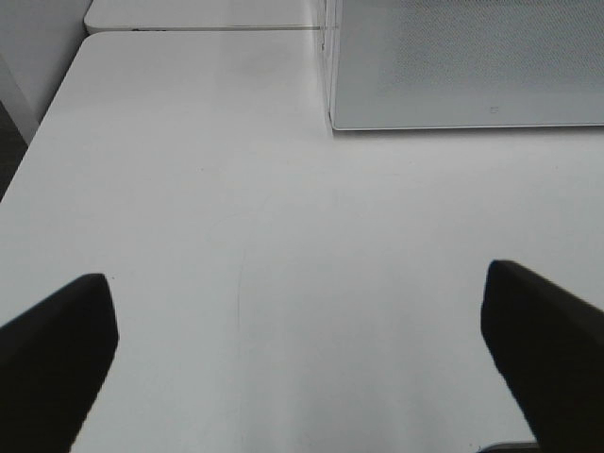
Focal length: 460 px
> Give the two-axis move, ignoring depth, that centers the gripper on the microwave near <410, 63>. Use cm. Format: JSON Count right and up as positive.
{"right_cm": 11.5, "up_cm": 3.9}
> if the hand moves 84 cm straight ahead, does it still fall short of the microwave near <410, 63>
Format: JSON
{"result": false}
